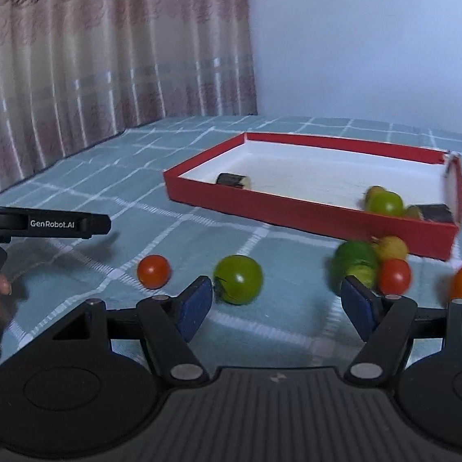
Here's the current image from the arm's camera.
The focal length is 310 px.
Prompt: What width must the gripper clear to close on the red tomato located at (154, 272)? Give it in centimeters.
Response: The breadth of the red tomato located at (154, 272) is about 2.6 centimeters.

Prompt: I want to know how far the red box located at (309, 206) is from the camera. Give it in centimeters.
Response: The depth of the red box located at (309, 206) is 25.5 centimeters.

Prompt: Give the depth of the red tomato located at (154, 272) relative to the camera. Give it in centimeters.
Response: From the viewpoint of this photo, the red tomato located at (154, 272) is 20.9 centimeters away.

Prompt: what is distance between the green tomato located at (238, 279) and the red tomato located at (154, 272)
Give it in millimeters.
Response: The actual distance between the green tomato located at (238, 279) and the red tomato located at (154, 272) is close to 69 millimeters.

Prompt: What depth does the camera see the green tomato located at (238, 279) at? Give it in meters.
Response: From the viewpoint of this photo, the green tomato located at (238, 279) is 0.190 meters away.

